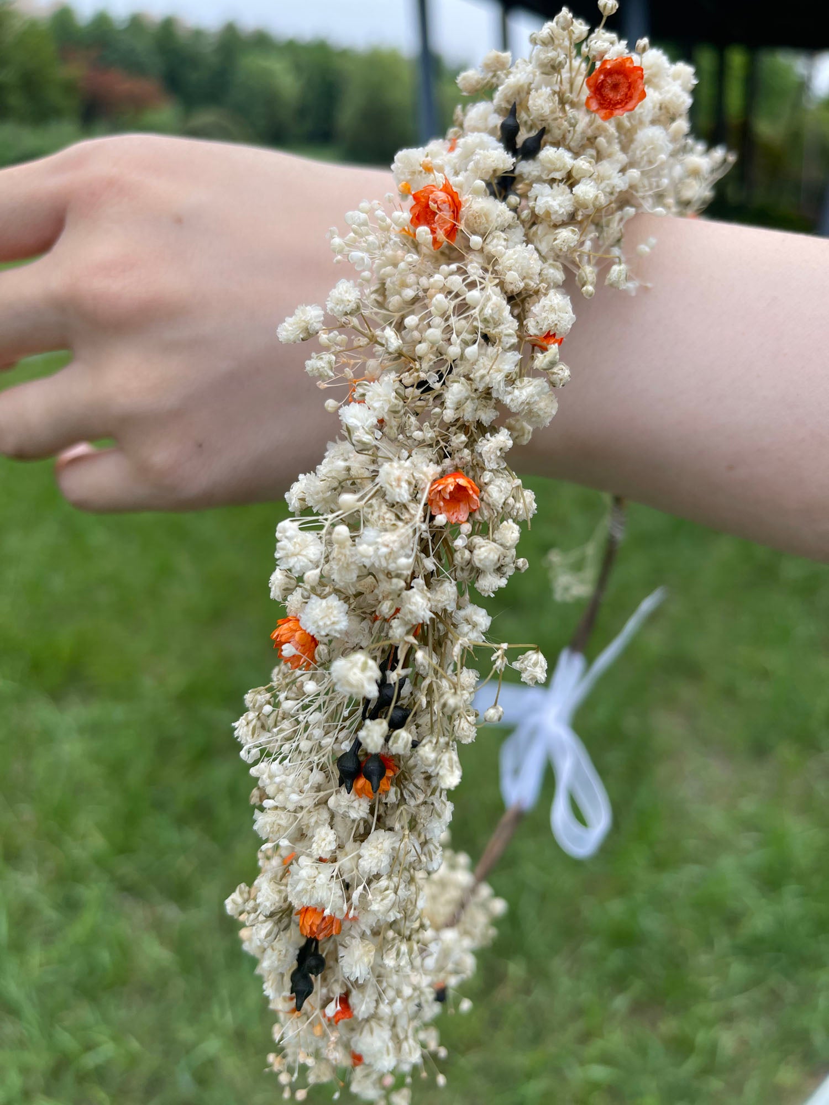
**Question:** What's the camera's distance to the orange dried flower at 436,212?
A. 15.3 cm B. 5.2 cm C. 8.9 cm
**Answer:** A. 15.3 cm

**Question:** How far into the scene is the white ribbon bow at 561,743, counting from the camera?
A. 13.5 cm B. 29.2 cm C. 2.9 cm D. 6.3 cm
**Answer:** B. 29.2 cm

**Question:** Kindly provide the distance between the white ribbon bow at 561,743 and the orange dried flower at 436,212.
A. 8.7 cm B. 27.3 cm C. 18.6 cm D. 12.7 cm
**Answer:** C. 18.6 cm

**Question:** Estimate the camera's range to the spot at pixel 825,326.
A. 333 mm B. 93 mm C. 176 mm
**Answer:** C. 176 mm

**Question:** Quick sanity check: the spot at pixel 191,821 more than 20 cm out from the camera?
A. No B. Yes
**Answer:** B. Yes

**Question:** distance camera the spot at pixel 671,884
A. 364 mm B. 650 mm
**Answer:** A. 364 mm

